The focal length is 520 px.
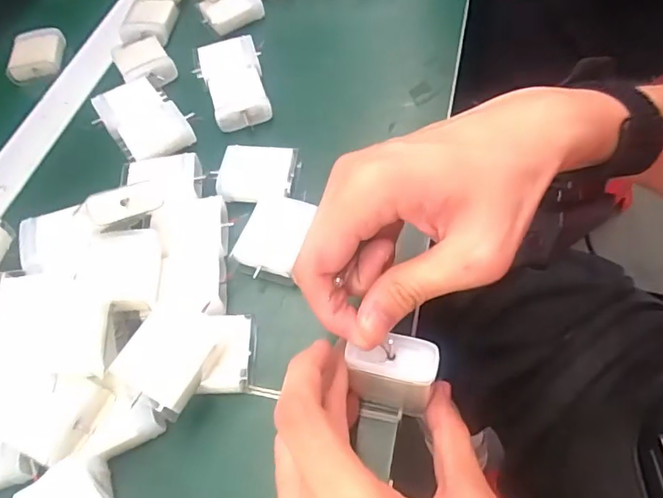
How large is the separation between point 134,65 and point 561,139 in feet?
1.136

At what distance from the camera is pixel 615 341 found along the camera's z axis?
1.412 ft

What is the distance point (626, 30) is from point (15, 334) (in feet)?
2.628

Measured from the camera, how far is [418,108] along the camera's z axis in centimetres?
39.4

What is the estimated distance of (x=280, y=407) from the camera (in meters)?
0.195

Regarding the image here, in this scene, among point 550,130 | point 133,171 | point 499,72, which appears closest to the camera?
point 550,130

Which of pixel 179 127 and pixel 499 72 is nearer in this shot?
pixel 179 127

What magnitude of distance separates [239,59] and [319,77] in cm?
7.1

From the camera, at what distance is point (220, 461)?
0.871ft

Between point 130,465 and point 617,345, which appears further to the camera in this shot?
point 617,345

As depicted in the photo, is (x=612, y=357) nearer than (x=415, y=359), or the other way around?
(x=415, y=359)

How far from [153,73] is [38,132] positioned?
0.336 ft

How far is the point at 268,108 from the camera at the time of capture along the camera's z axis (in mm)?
392

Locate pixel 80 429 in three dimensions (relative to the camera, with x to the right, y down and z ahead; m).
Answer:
(-0.121, 0.087, 0.249)

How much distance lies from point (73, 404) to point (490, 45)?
701 mm

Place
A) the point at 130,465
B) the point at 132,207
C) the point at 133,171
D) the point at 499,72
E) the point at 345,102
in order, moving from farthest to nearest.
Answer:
1. the point at 499,72
2. the point at 345,102
3. the point at 133,171
4. the point at 132,207
5. the point at 130,465

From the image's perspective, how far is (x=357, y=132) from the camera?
390 millimetres

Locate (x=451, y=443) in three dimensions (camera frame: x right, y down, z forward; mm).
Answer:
(54, 87, 232)

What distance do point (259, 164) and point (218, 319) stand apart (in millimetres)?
119

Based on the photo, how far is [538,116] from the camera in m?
0.240

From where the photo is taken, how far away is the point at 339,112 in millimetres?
395

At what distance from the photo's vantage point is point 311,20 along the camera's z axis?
1.521 ft

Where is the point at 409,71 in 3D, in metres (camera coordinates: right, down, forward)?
(0.063, -0.143, 0.416)
